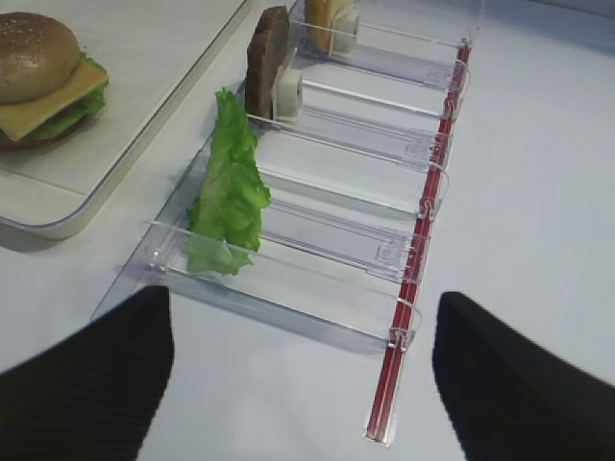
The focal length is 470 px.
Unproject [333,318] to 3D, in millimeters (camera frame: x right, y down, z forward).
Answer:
(15, 66, 304)

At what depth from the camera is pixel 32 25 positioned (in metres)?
0.346

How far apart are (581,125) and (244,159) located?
1.080 ft

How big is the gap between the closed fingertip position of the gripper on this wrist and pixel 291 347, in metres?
0.179

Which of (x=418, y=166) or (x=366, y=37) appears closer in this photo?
(x=418, y=166)

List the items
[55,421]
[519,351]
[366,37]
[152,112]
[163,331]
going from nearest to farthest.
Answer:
[55,421] < [519,351] < [163,331] < [152,112] < [366,37]

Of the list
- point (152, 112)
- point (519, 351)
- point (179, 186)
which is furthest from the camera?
point (152, 112)

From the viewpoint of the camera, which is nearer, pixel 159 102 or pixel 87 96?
pixel 87 96

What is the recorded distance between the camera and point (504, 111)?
43.1cm

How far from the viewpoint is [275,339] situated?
0.294 m

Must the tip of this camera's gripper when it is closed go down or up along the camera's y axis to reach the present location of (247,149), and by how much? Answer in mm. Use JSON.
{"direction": "up", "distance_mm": 62}

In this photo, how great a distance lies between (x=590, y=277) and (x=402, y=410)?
17.0cm

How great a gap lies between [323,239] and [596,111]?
29.6cm

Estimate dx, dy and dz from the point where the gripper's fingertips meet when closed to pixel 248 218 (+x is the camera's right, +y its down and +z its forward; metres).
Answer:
(-0.036, -0.024, 0.150)

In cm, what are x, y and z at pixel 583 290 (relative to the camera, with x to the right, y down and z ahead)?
(18.8, 5.1, 32.5)

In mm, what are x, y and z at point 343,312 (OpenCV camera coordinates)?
(22, 63, 307)

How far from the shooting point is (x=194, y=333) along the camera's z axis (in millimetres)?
294

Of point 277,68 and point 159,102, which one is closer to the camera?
point 277,68

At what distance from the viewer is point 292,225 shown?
346mm

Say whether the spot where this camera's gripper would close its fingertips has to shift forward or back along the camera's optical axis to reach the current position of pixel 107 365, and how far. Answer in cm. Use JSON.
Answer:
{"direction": "back", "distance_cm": 3.7}

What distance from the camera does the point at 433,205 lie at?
0.363m

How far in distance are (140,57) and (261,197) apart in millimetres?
269

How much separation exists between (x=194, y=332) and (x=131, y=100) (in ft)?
0.741

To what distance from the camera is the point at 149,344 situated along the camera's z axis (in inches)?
4.12

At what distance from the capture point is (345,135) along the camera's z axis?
404 mm

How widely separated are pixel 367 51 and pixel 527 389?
44.5cm

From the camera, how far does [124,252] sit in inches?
12.85
